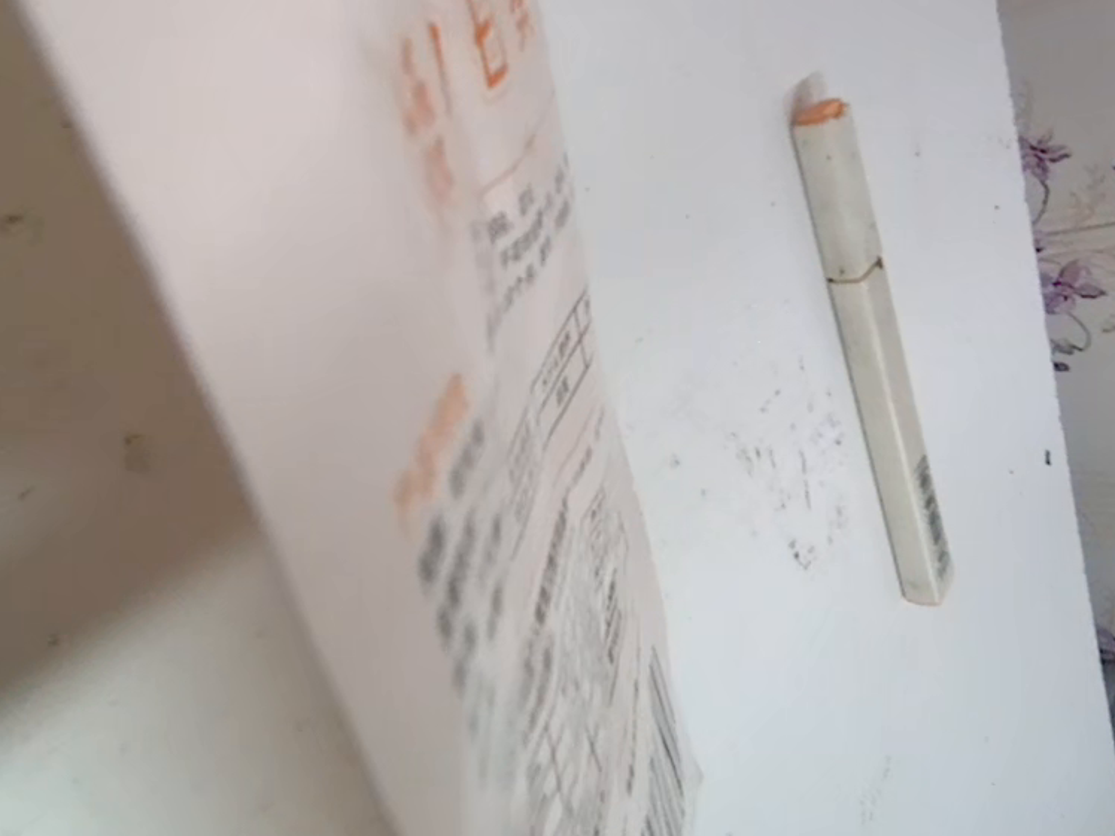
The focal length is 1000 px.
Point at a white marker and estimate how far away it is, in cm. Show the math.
Location: (822, 127)
Edges: (810, 76), (935, 604)
Size in the image = √((935 − 810)² + (604 − 76)²) = 543 px
Actual size ≈ 13.4 cm
Distance = focal length × actual size / size in the image = 1000 × 13.4 / 543 = 24.7 cm
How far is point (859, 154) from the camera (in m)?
0.234
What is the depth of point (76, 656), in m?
0.118
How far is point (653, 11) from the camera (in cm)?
19.4
